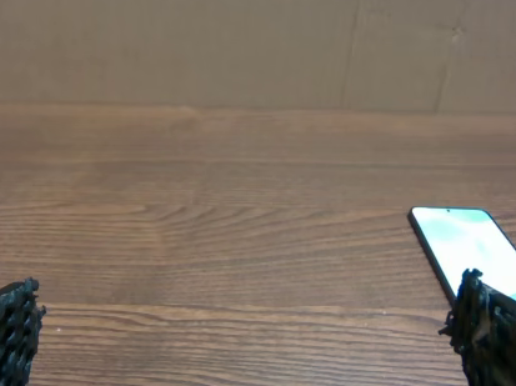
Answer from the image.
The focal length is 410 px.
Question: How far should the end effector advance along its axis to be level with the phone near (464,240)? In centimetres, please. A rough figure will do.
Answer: About 22 centimetres along the axis.

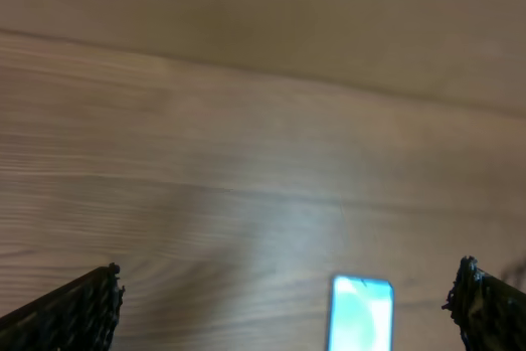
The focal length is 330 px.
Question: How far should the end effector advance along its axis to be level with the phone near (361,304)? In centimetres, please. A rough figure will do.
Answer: About 21 centimetres along the axis.

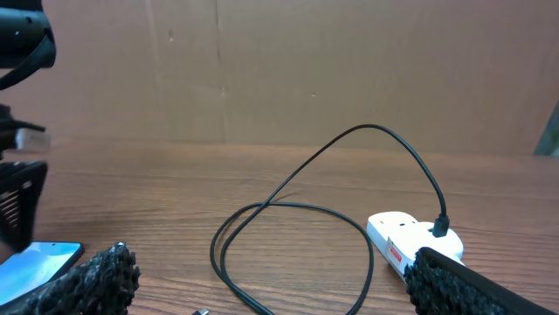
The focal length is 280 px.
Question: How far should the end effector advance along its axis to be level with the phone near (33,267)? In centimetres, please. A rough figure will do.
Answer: About 16 centimetres along the axis.

